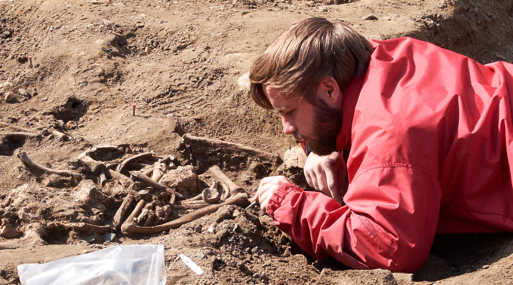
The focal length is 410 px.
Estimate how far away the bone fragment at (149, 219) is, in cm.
282.0
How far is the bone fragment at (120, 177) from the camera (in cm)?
318.8
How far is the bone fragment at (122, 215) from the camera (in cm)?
290.6
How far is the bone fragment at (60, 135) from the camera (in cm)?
371.3
